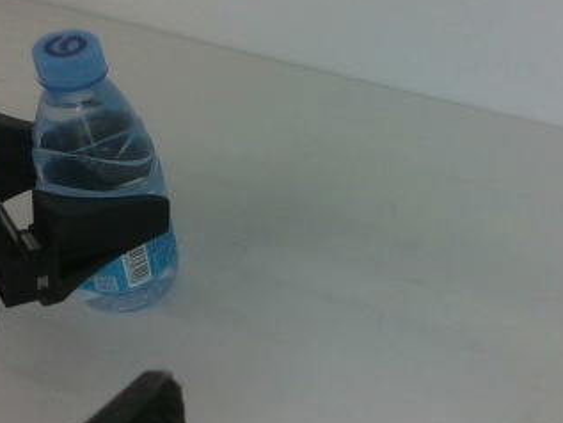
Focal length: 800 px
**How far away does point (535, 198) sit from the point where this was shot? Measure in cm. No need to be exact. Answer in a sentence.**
The distance from the camera to point (535, 198) is 55 cm.

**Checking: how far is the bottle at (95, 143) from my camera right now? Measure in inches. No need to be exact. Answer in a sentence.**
In this image, the depth of the bottle at (95, 143) is roughly 16 in.

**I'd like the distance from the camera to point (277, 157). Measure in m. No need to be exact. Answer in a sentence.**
Point (277, 157) lies at roughly 0.59 m from the camera.

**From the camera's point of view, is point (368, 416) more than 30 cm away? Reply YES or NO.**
YES

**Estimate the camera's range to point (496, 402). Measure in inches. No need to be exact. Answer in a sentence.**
Point (496, 402) lies at roughly 17 in from the camera.

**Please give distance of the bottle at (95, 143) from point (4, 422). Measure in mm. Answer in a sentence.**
Going straight from the bottle at (95, 143) to point (4, 422) covers 157 mm.

